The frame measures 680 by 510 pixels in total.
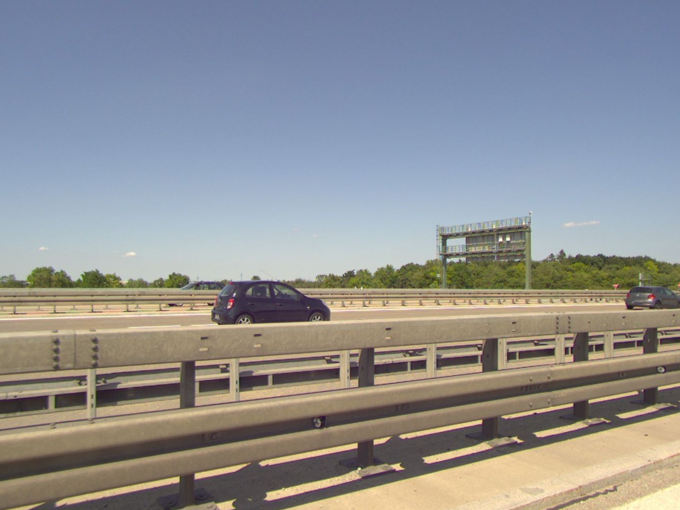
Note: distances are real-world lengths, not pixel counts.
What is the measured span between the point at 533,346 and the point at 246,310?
847 cm

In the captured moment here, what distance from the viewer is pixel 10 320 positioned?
14435 mm

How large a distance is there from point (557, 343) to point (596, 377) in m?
3.29

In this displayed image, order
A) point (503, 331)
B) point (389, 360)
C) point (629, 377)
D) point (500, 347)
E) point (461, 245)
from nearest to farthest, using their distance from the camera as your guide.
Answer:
point (503, 331), point (629, 377), point (389, 360), point (500, 347), point (461, 245)

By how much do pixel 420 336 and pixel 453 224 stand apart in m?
72.8

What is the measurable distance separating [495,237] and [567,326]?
221 feet

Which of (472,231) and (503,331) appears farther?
(472,231)

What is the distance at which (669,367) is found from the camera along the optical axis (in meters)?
5.07

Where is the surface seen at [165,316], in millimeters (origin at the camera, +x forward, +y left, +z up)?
(12486, 4664, -1579)

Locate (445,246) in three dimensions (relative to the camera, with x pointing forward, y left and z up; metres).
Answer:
(76.60, -16.33, 1.15)

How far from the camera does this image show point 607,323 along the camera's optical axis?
4.92 metres

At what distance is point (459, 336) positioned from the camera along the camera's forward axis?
3759 mm

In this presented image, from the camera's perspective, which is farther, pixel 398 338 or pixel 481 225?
pixel 481 225

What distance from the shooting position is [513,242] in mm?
67097

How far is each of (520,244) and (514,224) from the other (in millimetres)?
2759

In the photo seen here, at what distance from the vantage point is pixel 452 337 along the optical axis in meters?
3.75

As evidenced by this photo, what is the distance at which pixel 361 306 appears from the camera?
23.6 m

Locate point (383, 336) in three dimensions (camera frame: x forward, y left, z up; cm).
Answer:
(348, -31, -56)

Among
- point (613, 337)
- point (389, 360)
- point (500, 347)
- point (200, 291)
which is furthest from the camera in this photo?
point (200, 291)

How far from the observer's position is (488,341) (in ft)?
13.8

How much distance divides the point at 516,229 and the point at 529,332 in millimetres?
66122

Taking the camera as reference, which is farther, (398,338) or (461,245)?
(461,245)

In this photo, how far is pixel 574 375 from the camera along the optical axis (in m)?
4.26
